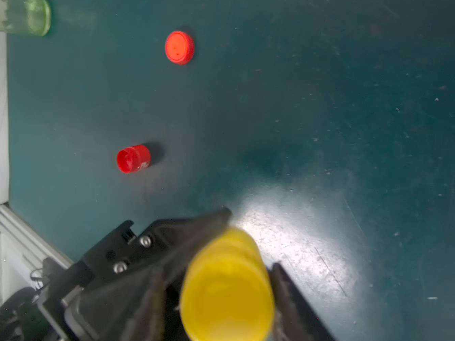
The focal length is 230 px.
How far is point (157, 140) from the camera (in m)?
0.317
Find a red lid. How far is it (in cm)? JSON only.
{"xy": [178, 47], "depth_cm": 26.7}
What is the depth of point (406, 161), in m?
0.197
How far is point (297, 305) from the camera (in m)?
0.073
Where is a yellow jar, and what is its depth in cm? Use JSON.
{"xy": [244, 315], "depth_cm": 7.6}
